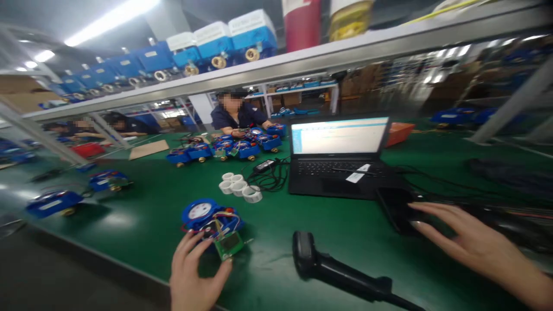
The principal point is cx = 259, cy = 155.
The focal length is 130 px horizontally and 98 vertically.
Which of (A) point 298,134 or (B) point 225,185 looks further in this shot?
(A) point 298,134

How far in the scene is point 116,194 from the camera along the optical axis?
63.5 cm

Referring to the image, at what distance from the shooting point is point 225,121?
1065 millimetres

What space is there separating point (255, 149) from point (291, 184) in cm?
29.7

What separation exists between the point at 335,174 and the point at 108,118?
2338 mm

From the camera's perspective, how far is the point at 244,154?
2.127 ft

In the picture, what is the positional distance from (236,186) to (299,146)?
335 millimetres

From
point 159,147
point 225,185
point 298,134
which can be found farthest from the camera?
point 159,147

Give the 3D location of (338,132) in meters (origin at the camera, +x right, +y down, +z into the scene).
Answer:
(0.301, -0.115, 0.513)

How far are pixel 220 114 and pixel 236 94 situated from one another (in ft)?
0.777

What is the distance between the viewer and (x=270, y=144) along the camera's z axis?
69.2 cm

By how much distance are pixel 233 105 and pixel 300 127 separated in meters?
0.707

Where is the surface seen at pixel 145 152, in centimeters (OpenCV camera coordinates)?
(-95.6, -4.1, 112.7)

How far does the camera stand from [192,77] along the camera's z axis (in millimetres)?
387

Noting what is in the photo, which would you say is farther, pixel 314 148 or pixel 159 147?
pixel 159 147

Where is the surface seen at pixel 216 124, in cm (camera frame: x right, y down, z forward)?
(-34.8, -33.9, 108.8)

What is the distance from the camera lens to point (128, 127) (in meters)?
1.700

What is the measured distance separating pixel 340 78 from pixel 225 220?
1.912 feet

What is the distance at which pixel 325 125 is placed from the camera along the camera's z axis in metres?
0.508

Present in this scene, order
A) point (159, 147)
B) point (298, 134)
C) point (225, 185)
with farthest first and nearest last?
1. point (159, 147)
2. point (298, 134)
3. point (225, 185)

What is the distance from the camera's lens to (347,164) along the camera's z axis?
537 millimetres

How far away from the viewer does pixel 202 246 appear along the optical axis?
231 millimetres
